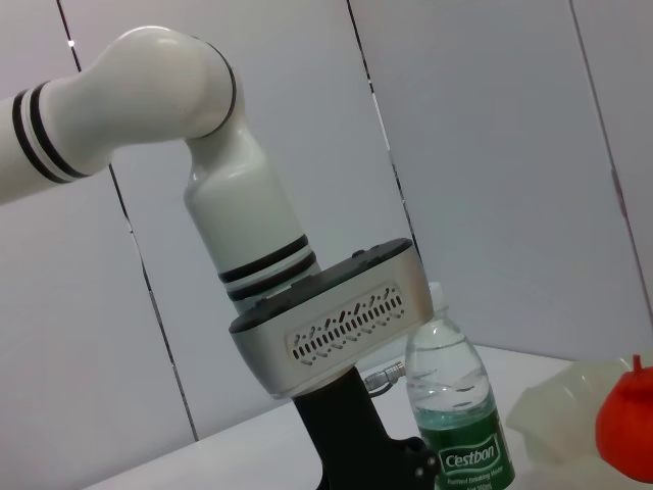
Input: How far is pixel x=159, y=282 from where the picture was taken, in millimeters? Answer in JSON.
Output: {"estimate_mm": 842}
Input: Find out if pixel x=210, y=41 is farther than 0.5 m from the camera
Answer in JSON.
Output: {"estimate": true}
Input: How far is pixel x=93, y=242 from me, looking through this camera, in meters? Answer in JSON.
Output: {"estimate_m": 0.813}
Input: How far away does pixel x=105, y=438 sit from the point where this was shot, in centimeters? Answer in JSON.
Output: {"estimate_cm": 81.8}
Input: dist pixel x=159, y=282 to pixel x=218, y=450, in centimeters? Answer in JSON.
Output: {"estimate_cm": 23.6}
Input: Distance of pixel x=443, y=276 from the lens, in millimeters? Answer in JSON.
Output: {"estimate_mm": 938}
